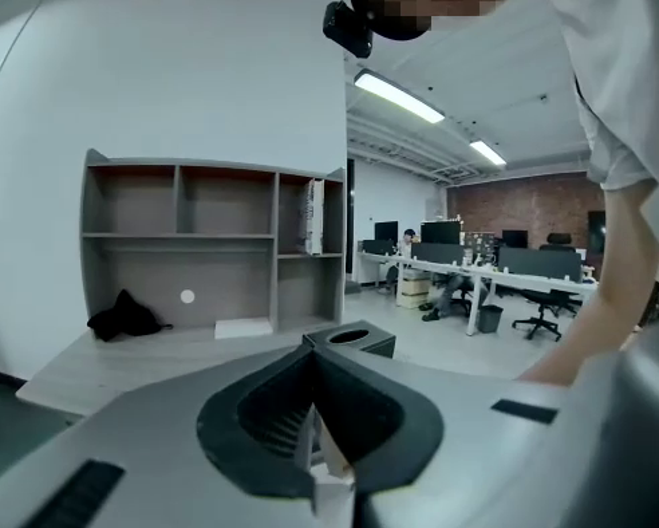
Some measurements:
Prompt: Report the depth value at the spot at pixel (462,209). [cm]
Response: 484 cm

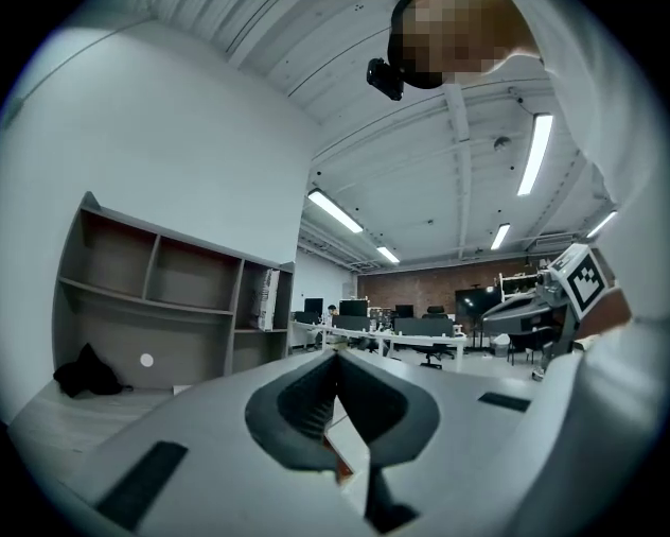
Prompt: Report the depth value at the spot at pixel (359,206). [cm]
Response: 283 cm

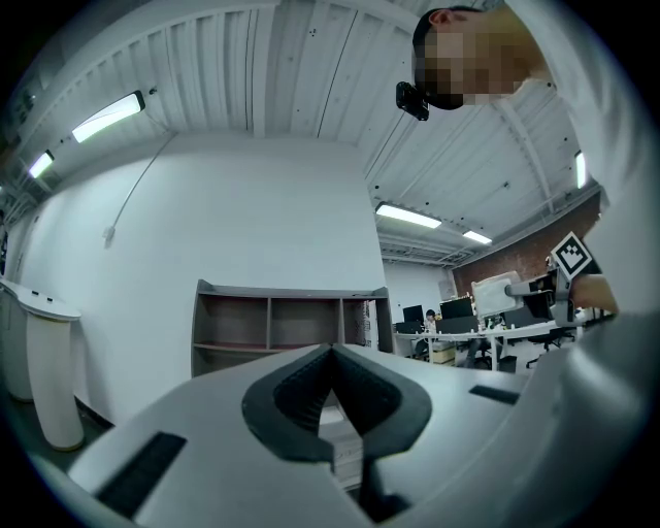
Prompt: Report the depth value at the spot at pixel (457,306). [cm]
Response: 215 cm

